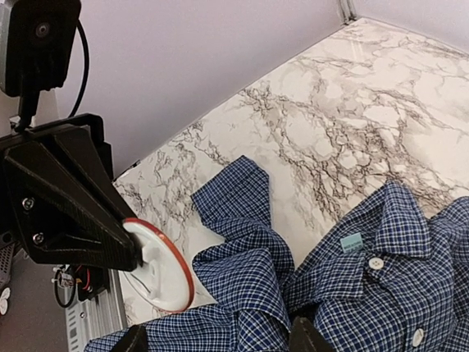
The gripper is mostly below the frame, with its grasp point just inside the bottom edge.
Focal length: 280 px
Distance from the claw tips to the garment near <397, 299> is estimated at 0.137 meters.
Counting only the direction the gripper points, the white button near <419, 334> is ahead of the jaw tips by 0.020 meters.
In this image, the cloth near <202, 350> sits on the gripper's left.
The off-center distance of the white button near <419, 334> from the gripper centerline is 0.136 meters to the right.
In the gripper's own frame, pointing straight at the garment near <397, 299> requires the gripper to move down.
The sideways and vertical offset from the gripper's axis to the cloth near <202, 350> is 0.012 meters to the left and 0.174 meters down.
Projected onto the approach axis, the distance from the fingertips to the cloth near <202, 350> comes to 0.106 meters.
